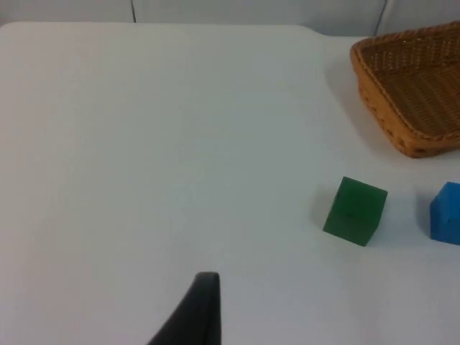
Across the image, toward the green cube located at <353, 218>, which way does the blue cube located at <444, 208> need to go? Left or right? Answer: Left
With an aperture of 30 millimeters, is the gripper too narrow for the green cube located at <353, 218>? Answer: Yes
Ignoring horizontal offset, is the green cube located at <353, 218> down or up from the basket located at <407, 70> in the frame? Answer: Down
